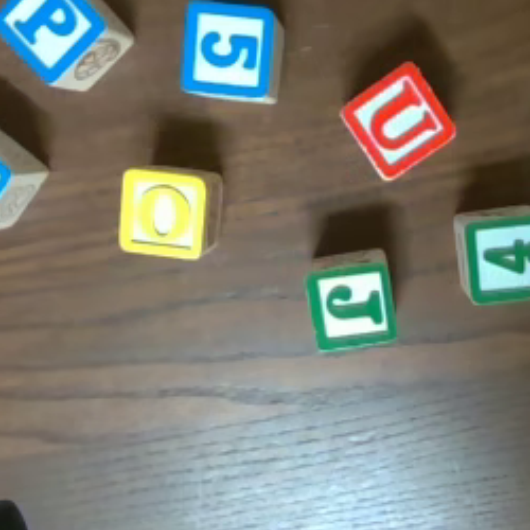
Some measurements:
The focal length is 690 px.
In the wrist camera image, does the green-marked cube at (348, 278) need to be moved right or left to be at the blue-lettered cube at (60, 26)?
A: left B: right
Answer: A
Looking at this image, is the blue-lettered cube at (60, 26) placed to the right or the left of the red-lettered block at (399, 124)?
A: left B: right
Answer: A
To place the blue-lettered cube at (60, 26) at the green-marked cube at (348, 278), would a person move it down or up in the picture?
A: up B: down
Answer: B
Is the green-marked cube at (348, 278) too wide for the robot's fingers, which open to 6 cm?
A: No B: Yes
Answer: A
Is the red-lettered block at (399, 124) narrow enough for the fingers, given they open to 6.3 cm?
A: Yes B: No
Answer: A
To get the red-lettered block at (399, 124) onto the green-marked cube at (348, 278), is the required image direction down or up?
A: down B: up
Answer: A
